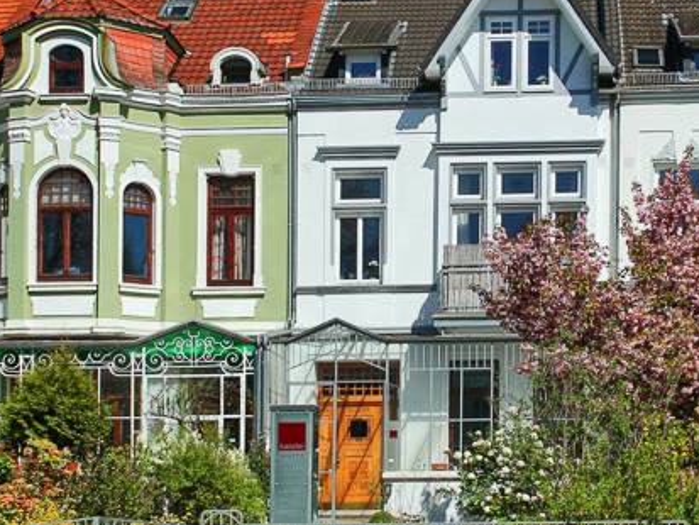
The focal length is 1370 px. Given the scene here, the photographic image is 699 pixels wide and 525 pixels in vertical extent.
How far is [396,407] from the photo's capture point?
25459 millimetres

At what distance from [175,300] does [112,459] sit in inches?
293

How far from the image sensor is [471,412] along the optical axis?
25.0 meters

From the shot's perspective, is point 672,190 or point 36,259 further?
point 36,259

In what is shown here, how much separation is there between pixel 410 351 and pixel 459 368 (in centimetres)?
100

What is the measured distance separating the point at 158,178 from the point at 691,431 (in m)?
13.2

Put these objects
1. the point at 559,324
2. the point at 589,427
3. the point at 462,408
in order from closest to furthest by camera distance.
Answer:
the point at 589,427 < the point at 559,324 < the point at 462,408

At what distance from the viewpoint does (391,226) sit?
85.6 ft

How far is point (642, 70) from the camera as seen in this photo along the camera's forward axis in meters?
25.8

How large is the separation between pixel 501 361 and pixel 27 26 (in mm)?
10860

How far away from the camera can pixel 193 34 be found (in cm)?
2888

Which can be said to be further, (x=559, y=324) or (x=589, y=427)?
(x=559, y=324)

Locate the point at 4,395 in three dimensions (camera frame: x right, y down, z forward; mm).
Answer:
(-6397, 2462, 25963)

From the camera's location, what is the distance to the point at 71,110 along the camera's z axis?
85.0 ft

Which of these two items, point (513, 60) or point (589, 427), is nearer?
point (589, 427)

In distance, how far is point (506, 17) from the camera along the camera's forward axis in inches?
1015

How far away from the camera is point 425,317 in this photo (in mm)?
25660

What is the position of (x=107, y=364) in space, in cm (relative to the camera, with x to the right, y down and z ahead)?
(-441, 187, 2545)

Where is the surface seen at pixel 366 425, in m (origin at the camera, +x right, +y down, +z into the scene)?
(0.32, 3.03, 25.61)

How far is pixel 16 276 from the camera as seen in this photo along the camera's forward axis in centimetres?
2578

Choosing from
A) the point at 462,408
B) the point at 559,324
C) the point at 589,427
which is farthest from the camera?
the point at 462,408

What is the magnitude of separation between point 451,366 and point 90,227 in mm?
7211

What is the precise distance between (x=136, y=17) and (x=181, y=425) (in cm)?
858
